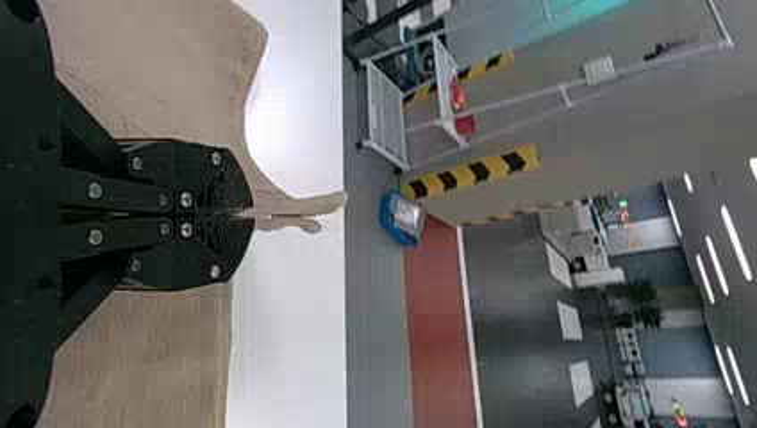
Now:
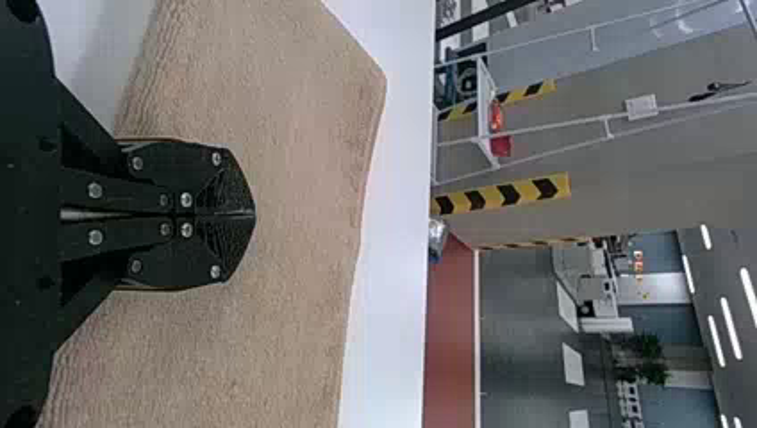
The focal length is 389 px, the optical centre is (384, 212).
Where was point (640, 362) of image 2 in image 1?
[635, 308]
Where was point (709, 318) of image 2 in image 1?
[697, 257]
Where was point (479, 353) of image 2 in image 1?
[471, 326]
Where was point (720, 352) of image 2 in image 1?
[709, 288]
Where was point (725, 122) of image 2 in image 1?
[679, 78]
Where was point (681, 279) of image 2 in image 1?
[668, 223]
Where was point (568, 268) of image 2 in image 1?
[556, 228]
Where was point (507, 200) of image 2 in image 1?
[479, 177]
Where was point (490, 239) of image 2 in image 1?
[469, 216]
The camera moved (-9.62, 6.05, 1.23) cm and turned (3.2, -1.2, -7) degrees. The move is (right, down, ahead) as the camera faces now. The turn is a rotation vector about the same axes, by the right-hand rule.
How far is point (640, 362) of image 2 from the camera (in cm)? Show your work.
In image 1: (635, 308)
Lens distortion: small
With the camera's turn undone = (635, 308) rotated by (-3.2, 1.2, 7) degrees = (636, 364)
Parallax in x = 636 − 640 = -4 px, too small to triangulate
Depth ≈ 1127.1 cm
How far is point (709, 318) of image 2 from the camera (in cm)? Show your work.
In image 1: (697, 257)
Lens distortion: small
With the camera's turn undone = (697, 257) rotated by (-3.2, 1.2, 7) degrees = (705, 320)
Parallax in x = 705 − 709 = -4 px, too small to triangulate
Depth ≈ 915.5 cm
